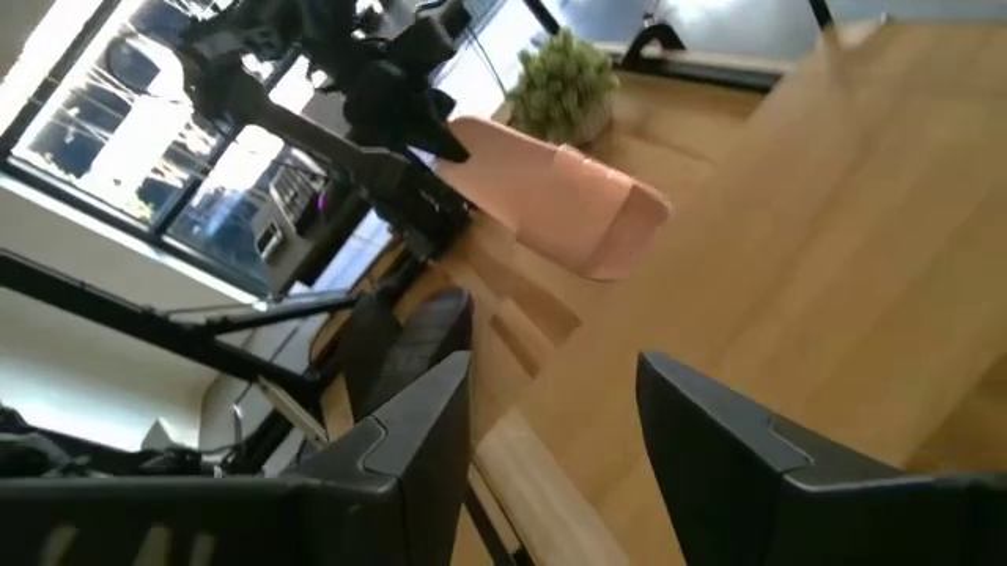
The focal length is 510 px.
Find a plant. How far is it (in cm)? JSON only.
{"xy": [560, 95], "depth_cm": 64.0}
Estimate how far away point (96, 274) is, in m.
3.094
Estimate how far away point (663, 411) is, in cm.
9.1
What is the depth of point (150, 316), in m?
0.692
